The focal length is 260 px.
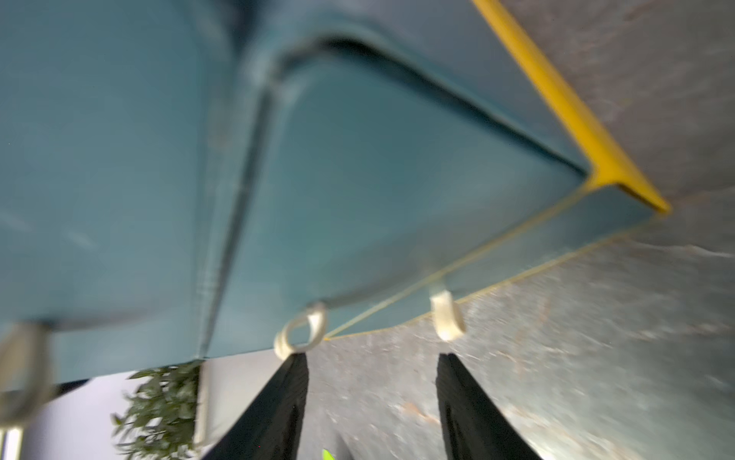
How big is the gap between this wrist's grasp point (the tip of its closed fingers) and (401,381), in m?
0.148

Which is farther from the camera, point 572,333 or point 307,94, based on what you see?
point 572,333

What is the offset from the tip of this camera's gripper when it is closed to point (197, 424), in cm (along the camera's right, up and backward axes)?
(-24.2, -21.3, -26.8)

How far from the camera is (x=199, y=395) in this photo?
14.54 inches

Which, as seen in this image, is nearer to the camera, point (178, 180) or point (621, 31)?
point (178, 180)

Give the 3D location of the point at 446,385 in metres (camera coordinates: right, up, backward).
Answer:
(0.026, -0.051, -0.087)

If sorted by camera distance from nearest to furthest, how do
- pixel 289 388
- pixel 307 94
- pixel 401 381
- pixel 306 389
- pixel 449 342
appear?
pixel 307 94, pixel 289 388, pixel 306 389, pixel 449 342, pixel 401 381

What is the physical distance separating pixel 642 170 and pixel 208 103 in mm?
156

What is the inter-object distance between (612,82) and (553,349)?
0.401 feet

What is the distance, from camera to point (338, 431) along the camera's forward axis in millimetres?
305

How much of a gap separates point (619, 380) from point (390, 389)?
0.169m

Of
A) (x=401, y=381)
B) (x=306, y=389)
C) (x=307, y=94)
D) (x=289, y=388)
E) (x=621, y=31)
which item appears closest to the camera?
(x=307, y=94)

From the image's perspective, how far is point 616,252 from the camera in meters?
0.113

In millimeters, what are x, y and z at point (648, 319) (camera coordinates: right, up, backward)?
(113, -36, -104)

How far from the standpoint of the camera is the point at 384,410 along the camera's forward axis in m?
0.237

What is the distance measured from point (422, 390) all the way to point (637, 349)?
138 mm

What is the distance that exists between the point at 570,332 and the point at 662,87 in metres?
0.106

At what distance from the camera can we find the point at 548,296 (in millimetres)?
134

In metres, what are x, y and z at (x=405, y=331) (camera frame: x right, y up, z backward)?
(0.031, -0.086, -0.222)

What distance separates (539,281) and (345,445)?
280 mm

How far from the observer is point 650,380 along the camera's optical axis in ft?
0.335

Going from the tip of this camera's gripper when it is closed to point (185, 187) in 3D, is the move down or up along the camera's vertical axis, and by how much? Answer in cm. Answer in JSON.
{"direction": "up", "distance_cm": 5.6}

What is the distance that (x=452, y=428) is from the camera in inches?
3.25

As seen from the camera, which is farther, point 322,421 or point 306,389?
point 322,421

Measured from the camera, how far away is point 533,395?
0.447 feet

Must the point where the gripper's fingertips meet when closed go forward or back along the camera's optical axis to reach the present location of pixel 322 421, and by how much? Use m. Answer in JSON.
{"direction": "forward", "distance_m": 0.249}

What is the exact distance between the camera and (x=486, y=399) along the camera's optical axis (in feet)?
0.234
